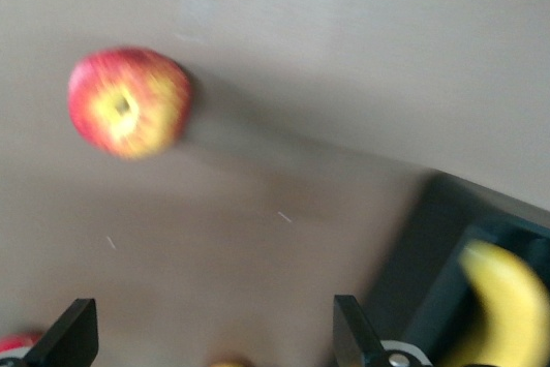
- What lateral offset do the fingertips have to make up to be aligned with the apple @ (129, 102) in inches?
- 2.2 in to the left
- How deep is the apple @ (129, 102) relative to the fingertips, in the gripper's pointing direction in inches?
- roughly 3.0 in
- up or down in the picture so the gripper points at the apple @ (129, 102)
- up
